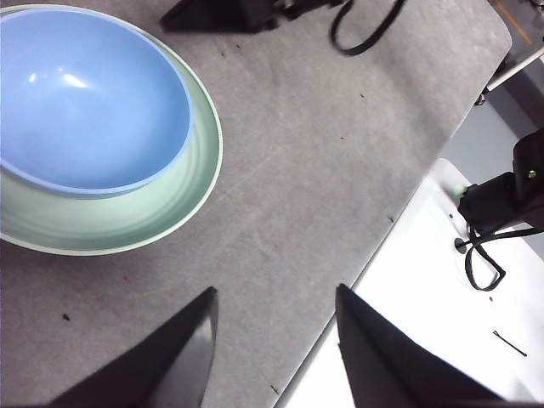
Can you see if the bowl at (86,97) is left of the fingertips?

yes

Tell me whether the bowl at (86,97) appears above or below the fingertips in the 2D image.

above

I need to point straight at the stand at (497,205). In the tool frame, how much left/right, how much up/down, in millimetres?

right by 252 and down by 87

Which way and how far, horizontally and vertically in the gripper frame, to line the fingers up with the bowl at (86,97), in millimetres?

left by 140 and up by 45

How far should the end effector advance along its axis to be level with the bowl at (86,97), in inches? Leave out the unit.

7.3

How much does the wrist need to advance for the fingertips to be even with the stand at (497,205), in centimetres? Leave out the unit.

31.5

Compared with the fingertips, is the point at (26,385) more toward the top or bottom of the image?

bottom

